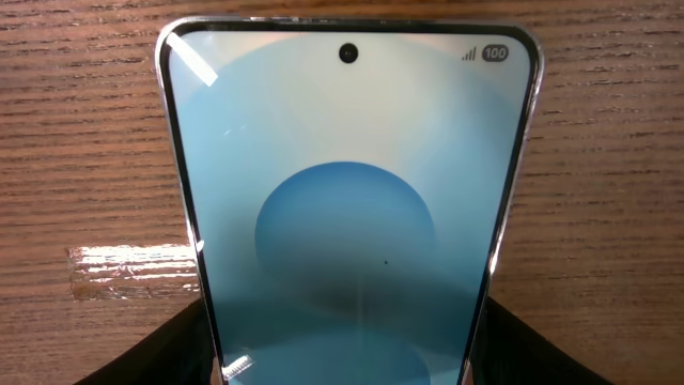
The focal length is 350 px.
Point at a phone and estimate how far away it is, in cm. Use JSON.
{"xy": [350, 121], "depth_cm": 6.8}
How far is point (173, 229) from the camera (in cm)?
8.7
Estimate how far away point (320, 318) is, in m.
0.09
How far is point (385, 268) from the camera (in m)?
0.08
